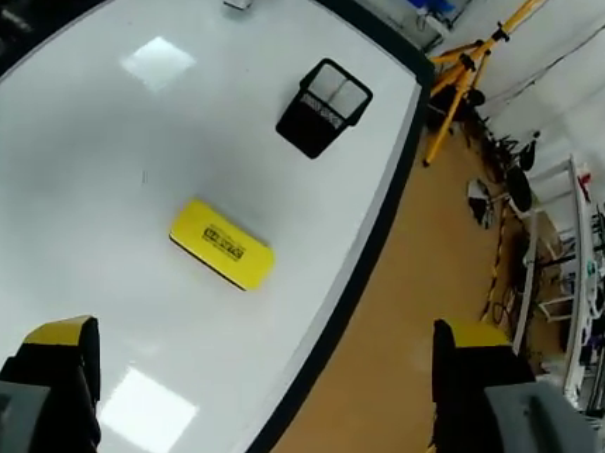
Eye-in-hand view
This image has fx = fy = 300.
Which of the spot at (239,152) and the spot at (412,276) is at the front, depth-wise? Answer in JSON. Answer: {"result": "spot at (239,152)"}
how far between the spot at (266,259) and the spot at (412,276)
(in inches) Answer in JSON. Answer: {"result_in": 51.1}
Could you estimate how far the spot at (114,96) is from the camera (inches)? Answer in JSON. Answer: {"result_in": 11.9}
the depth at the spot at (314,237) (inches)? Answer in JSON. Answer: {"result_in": 14.6}
